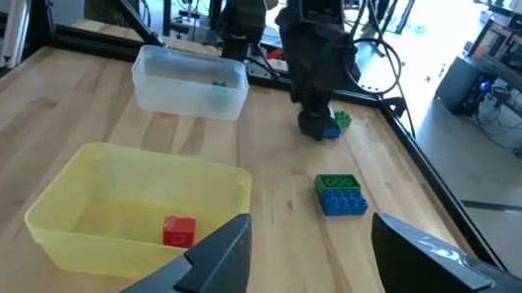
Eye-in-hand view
Relative to the jaws, the side-to-side position of the yellow tray at 84,202 is 9.3 inches to the left.
Along the gripper's pointing direction, the yellow tray at 84,202 lies ahead of the fingertips by 8.9 inches.
